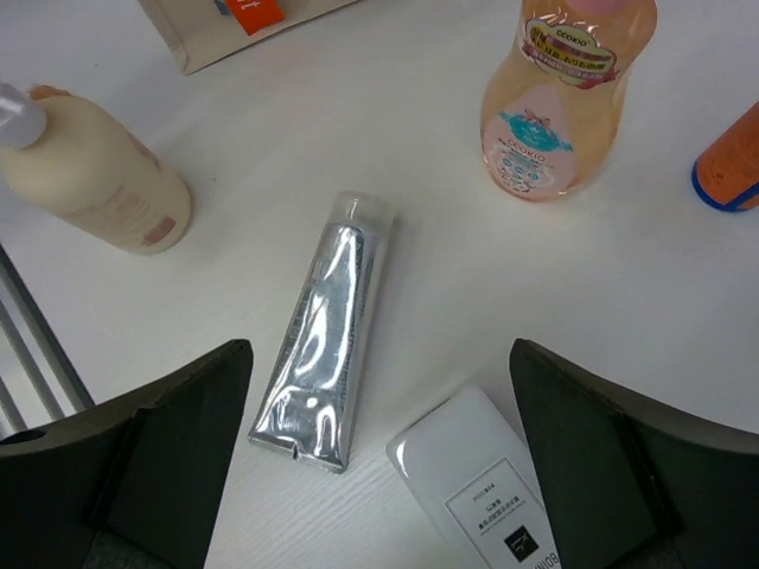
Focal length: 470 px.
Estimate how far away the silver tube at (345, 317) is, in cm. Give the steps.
True span ≈ 19.4 cm
Edges: (295, 457), (387, 204)
Apparent span = √((387 - 295)² + (457 - 204)²) = 269 px
Distance = focal length · true span / apparent span = 470 · 19.4 / 269 = 33.9 cm
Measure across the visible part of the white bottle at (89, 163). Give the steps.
True span ≈ 7.5 cm
Edges: (62, 219), (112, 117)
Apparent span = √((112 - 62)² + (219 - 117)²) = 114 px
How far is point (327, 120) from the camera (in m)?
0.403
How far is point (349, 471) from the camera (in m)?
0.334
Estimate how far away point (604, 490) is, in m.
0.087
